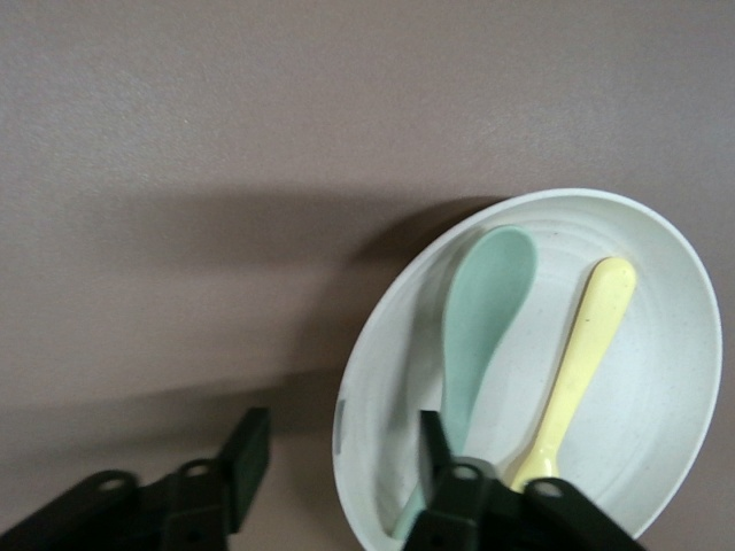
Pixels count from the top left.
the point at (x=148, y=526) distance to camera	0.10 m.
the point at (x=543, y=90) distance to camera	0.20 m.
the point at (x=360, y=175) distance to camera	0.18 m.
the point at (x=203, y=412) distance to camera	0.18 m.
the point at (x=128, y=59) distance to camera	0.15 m.
the point at (x=350, y=28) distance to camera	0.17 m.
